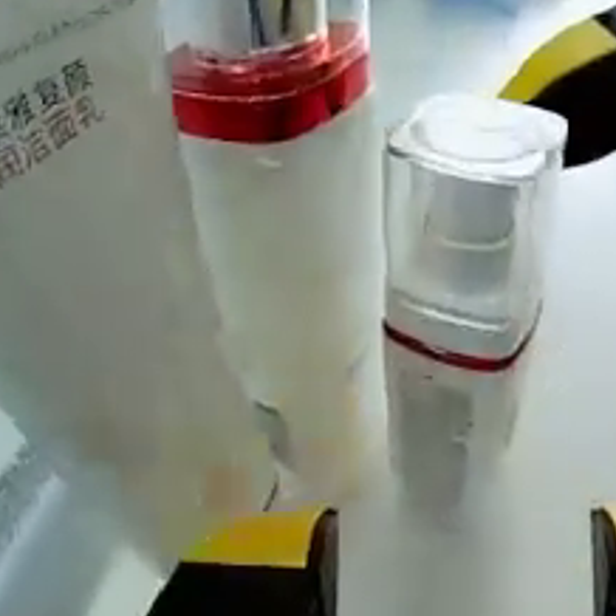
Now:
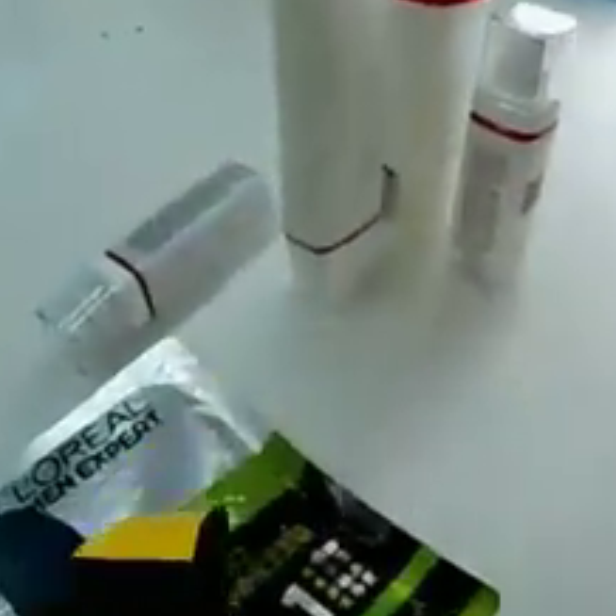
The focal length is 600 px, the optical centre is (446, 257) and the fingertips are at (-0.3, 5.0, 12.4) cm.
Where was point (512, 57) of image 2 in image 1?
[446, 212]
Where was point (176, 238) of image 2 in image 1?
out of view
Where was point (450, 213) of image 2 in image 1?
[384, 440]
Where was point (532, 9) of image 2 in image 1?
[467, 124]
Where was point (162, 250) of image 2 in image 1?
out of view
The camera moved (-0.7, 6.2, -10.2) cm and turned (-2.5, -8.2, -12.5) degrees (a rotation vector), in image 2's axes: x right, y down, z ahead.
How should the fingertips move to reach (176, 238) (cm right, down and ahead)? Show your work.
Same point in image 1: out of view, so can't triangulate
Depth ≈ 23.2 cm
Right of the camera ≈ -11.2 cm
Down from the camera ≈ -0.8 cm
Offset = (right, down, depth) - fingertips = (-11.2, -0.8, 23.2) - (-0.3, 5.0, 12.4) = (-10.9, -5.8, 10.8) cm
Between the fingers? no
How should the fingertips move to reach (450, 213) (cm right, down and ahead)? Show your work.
Same point in image 1: (384, 440)
Lens distortion: small
Without the rotation = (384, 440) rotated by (2.5, 8.2, 12.5) degrees = (435, 402)
Disparity in y = 402 - 213 = 189 px
Pixels from centre = 402 - 257 = 145 px
Depth = (focal length · move down - pixels from centre · move ahead) / disparity = (600 · 6.2 - 145 · (-10.2)) / 189 = (3720 - (-1479)) / 189 = 5199 / 189 = 27.5 cm
Right of the camera = (x - centre x) · depth / focal length = (450 - 446) · 27.5 / 600 = 0.2 cm
Down from the camera = (y - centre y) · depth / focal length = (213 - 257) · 27.5 / 600 = -2.0 cm
Offset = (right, down, depth) - fingertips = (0.2, -2.0, 27.5) - (-0.3, 5.0, 12.4) = (0.5, -7.0, 15.1) cm
Between the fingers? no
